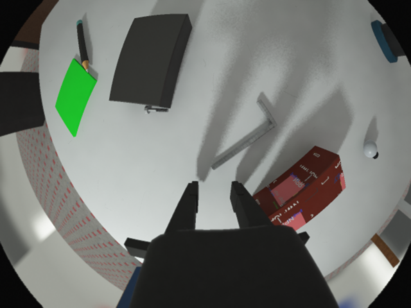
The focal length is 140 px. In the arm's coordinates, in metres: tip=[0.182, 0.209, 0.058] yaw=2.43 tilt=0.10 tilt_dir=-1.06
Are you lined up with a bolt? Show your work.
Bolt: pixel (149, 109)
Spot straight below the gripper: (214, 186)
Error right in the image: about -0.055 m
Error up in the image: about 0.067 m
Image right, in the arm's axes = (cos(yaw), sin(yaw)) = (cos(2.43), sin(2.43)) = (-0.757, 0.653)
Image up, in the arm's axes = (-sin(yaw), cos(yaw)) = (-0.653, -0.757)
Move = error right * image right + error up * image up = -0.055 * (-0.757, 0.653) + 0.067 * (-0.653, -0.757) = (-0.002, -0.087) m
New position = tip + move = (0.182, 0.209) + (-0.002, -0.087) = (0.180, 0.122) m
Length of the move = sqrt((-0.002)^2 + (-0.087)^2) = 0.087 m
Lined up (within 0.02 m)? 0.087 >= 0.02, so no
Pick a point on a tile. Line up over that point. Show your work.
Tile: pixel (75, 95)
Spot straight below the gripper: (214, 186)
Error right in the image: about -0.171 m
Error up in the image: about 0.098 m
Image right, in the arm's axes = (cos(yaw), sin(yaw)) = (cos(2.43), sin(2.43)) = (-0.757, 0.653)
Image up, in the arm's axes = (-sin(yaw), cos(yaw)) = (-0.653, -0.757)
Move = error right * image right + error up * image up = -0.171 * (-0.757, 0.653) + 0.098 * (-0.653, -0.757) = (0.065, -0.186) m
New position = tip + move = (0.182, 0.209) + (0.065, -0.186) = (0.247, 0.023) m
Length of the move = sqrt(0.065^2 + (-0.186)^2) = 0.197 m
Lined up before moving (within 0.02 m)? 0.197 >= 0.02, so no
